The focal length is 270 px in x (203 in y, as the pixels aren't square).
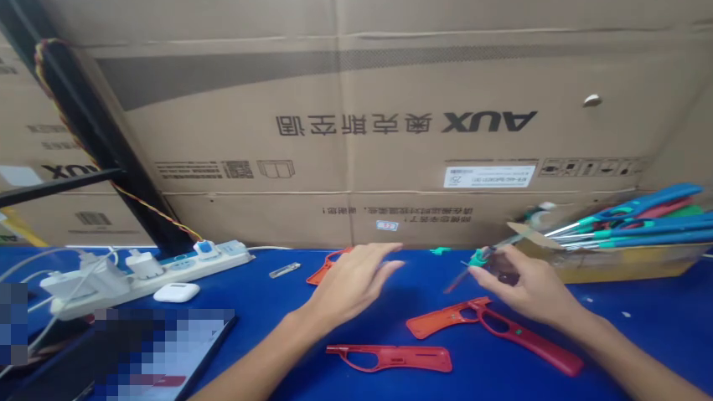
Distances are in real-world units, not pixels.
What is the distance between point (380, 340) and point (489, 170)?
390 mm

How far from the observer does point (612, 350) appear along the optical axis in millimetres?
216

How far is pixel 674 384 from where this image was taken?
192 millimetres

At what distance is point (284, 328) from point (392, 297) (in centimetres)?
18.2

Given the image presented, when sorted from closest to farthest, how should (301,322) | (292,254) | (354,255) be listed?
(301,322) → (354,255) → (292,254)

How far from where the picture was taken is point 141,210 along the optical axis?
21.03 inches

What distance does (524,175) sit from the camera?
453mm

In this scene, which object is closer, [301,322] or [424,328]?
[301,322]

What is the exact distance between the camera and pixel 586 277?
0.406 meters

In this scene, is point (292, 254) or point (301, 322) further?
point (292, 254)

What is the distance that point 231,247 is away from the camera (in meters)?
0.538

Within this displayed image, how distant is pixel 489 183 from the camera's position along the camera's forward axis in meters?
0.464

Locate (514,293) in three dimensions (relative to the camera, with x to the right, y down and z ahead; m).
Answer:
(0.169, 0.131, 0.258)

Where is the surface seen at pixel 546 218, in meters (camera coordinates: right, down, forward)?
(0.349, 0.043, 0.471)

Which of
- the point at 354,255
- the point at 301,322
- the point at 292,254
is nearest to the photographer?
the point at 301,322

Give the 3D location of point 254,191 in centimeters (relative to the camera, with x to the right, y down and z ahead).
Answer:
(-18.5, -1.7, 51.7)

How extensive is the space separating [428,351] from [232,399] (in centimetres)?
21.8

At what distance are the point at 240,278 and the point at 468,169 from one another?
0.516 metres

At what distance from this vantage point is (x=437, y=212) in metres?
0.509

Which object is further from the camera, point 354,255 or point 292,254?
point 292,254

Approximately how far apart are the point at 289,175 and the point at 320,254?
0.769 feet

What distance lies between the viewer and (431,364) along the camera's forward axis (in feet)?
0.888

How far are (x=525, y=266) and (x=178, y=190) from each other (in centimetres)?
59.1
